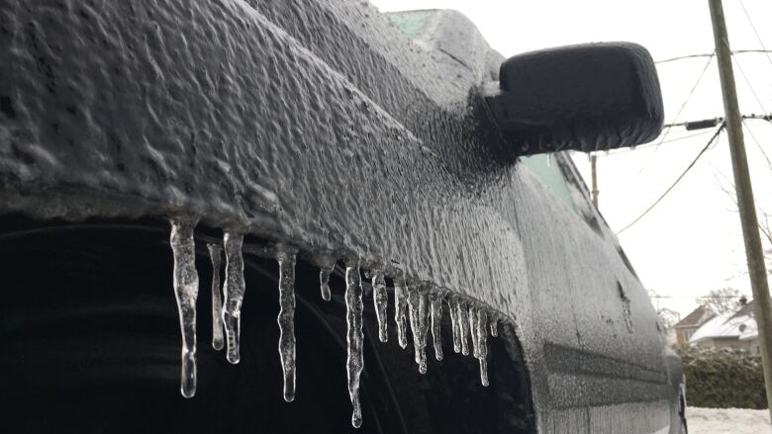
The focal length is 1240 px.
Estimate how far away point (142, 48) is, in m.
0.921
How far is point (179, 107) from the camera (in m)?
0.938
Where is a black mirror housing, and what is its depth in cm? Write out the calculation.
Position in the image: (578, 98)
Edge pixels: (487, 104), (659, 92)
Size in the image = sqrt((659 - 487)^2 + (104 - 92)^2) = 172 px
Actual size ≈ 20.8 cm
Depth = focal length * actual size / size in the image = 1240 * 20.8 / 172 = 150.0 cm
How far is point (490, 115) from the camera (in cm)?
151.7
